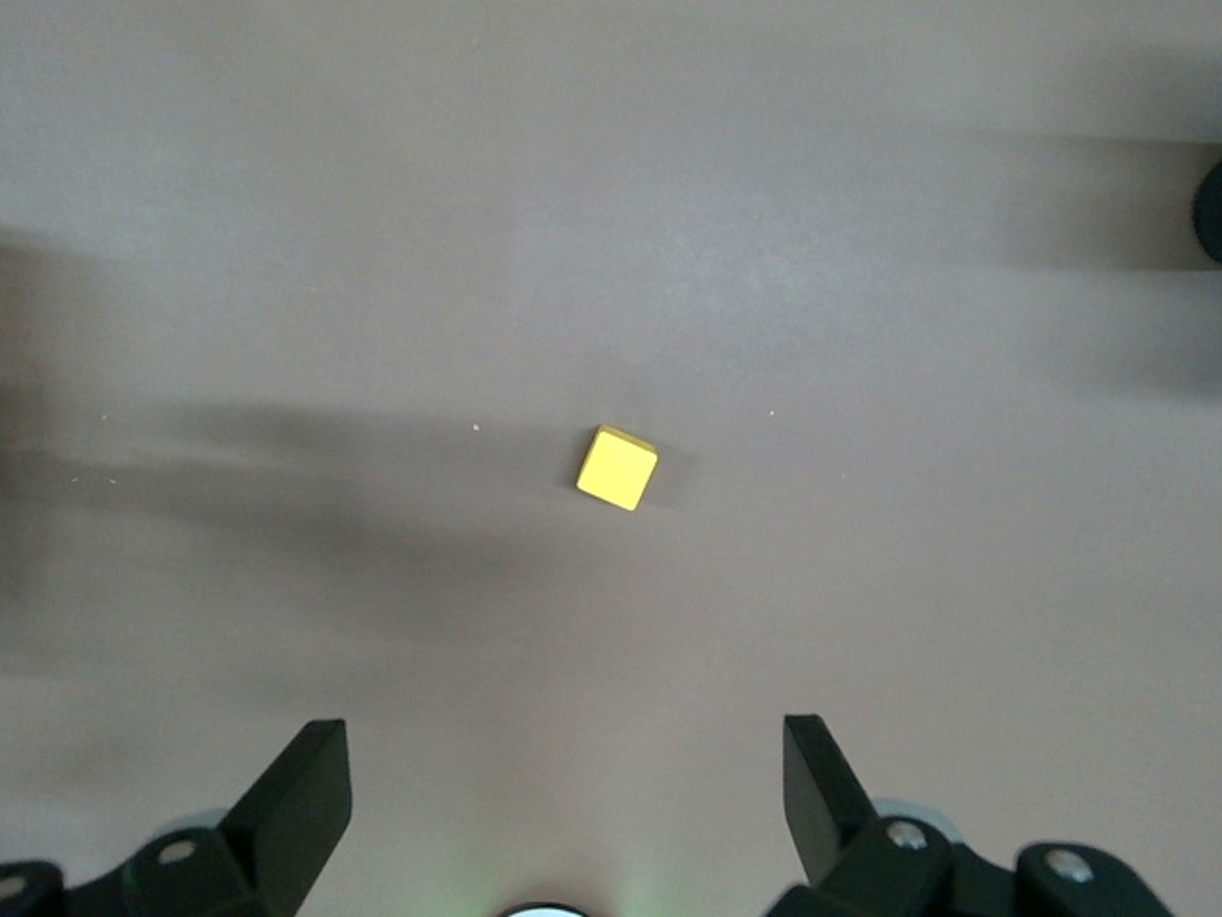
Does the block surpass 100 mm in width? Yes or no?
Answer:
no
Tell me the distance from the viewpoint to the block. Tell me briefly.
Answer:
Approximately 569 mm.
